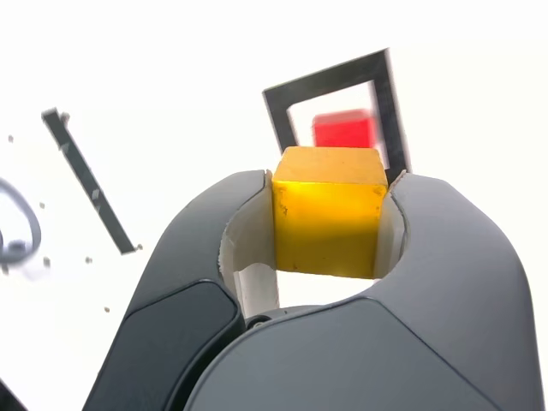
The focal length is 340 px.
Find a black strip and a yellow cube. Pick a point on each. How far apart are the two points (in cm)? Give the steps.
Black strip: pixel (67, 145), depth ≈ 29.8 cm
Yellow cube: pixel (326, 248), depth ≈ 11.4 cm
Offset across the image ≈ 21.4 cm
Depth offset = 29.8 − 11.4 = 18.4 cm
Distance = √(offset across the image² + depth offset²) = √(21.4² + 18.4²) = 28.2 cm
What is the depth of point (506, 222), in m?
0.276
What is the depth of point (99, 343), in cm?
40.5
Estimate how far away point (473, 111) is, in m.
0.244
